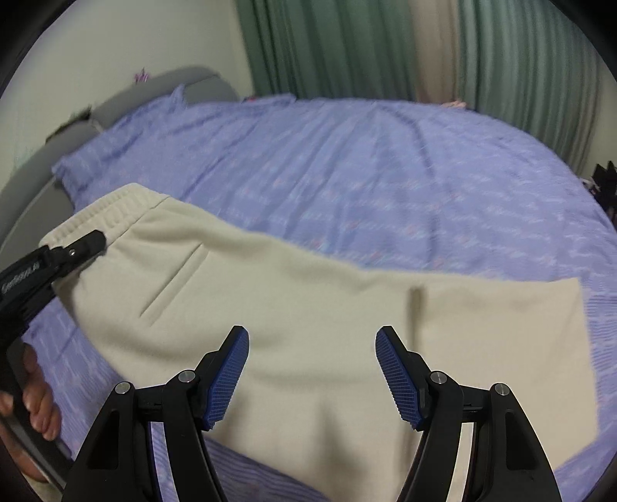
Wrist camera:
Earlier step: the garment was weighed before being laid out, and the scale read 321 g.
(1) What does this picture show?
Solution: A gripper's black jaws with blue pads are in front of a cream-coloured garment spread on a bed, with another gripper holding the garment at the left and curtains in the background.
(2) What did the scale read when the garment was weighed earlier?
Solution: The scale read 321 g.
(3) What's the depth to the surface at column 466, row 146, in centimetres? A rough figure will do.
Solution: 50 centimetres
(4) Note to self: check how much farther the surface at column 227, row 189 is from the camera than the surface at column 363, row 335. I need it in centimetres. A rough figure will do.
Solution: 22 centimetres
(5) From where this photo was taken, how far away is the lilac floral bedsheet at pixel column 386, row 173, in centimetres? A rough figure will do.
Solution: 41 centimetres
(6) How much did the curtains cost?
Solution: The photo can't tell us what the curtains cost.
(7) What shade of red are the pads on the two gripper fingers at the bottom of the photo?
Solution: Those pads aren't red; they are blue.
